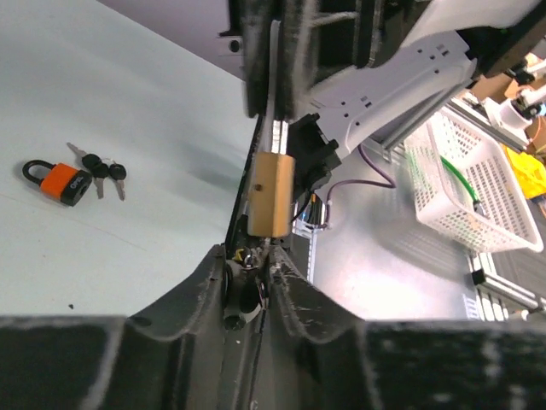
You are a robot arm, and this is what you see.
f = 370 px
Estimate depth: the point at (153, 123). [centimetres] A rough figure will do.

The depth is 56 centimetres.

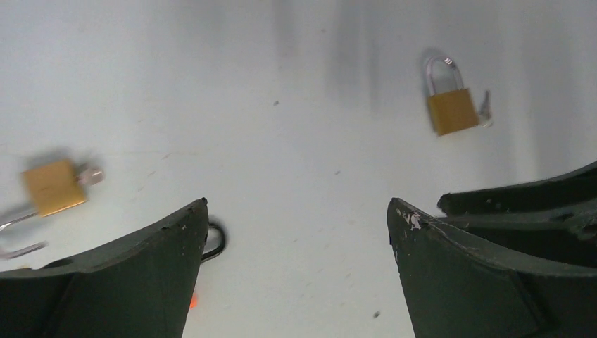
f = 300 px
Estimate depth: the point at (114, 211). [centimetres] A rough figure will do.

The depth is 25 centimetres.

